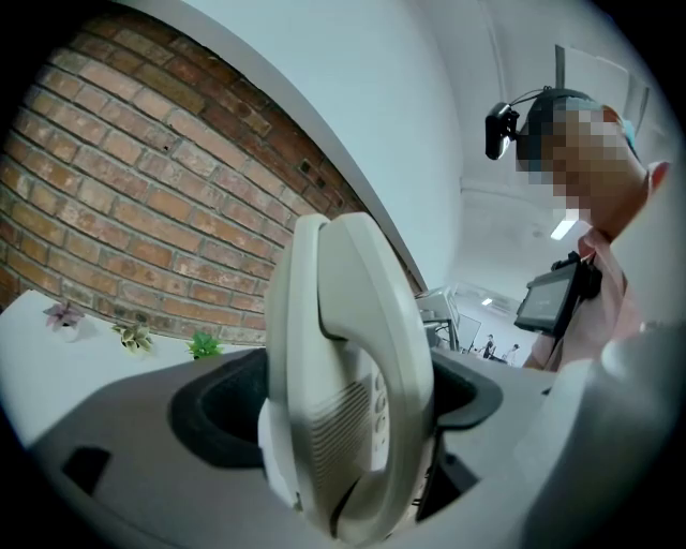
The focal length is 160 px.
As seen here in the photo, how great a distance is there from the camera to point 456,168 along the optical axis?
4.083ft

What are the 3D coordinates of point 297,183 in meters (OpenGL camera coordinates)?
(-0.142, 0.274, -0.449)

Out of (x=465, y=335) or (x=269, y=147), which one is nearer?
(x=269, y=147)

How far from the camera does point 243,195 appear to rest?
1.168ft

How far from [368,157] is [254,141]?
0.326 meters

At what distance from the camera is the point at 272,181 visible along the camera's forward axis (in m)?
0.397

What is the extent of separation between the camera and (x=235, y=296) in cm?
41.9

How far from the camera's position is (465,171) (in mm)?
1453

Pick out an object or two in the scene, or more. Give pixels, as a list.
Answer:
- telephone (344, 374)

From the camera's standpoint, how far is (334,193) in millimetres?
561

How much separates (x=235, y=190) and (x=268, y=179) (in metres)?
0.096

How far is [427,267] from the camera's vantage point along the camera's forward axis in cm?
130.7

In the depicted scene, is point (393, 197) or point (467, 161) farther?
point (467, 161)

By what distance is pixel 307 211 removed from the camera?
50.8cm

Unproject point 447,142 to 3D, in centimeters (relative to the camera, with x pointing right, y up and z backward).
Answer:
(78.2, 99.4, -89.7)

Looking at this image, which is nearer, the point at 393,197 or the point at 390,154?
the point at 390,154

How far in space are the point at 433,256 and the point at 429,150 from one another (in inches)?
35.74

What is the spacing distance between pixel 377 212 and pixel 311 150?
0.348m
